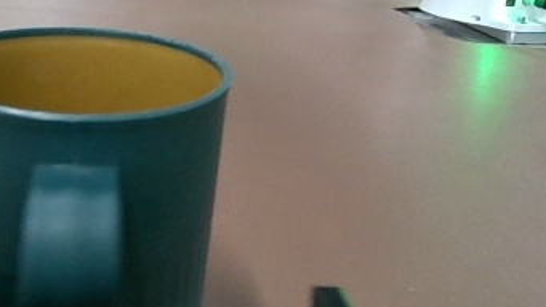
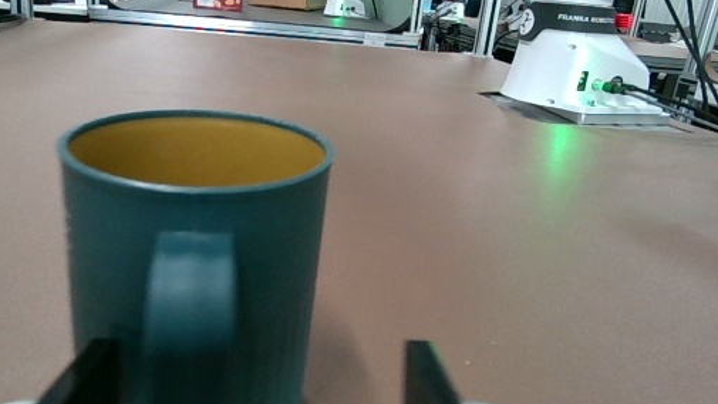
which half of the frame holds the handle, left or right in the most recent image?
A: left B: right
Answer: A
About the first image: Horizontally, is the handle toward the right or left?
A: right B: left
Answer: B
